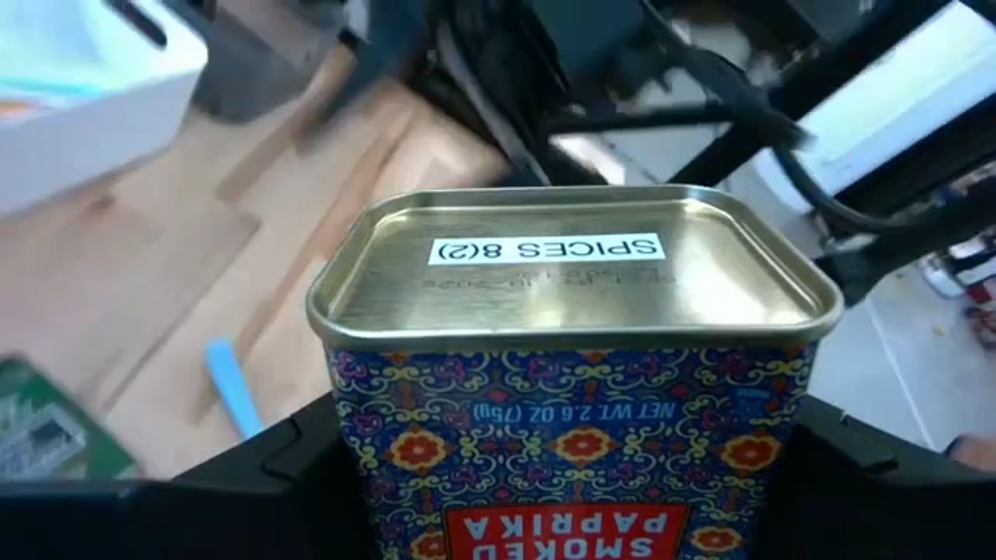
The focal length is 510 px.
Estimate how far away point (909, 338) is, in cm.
346.8
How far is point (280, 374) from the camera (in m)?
0.331
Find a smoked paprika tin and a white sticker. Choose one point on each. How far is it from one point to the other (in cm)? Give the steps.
Smoked paprika tin: at (571, 329), depth ≈ 5.8 cm
White sticker: at (620, 246), depth ≈ 7.4 cm
Gap in the image plane ≈ 1.4 cm
Depth gap = 7.4 - 5.8 = 1.6 cm
Straight-line distance = sqrt(gap in the image plane^2 + depth gap^2) = sqrt(1.4^2 + 1.6^2) = 2.1 cm
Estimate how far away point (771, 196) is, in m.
3.598
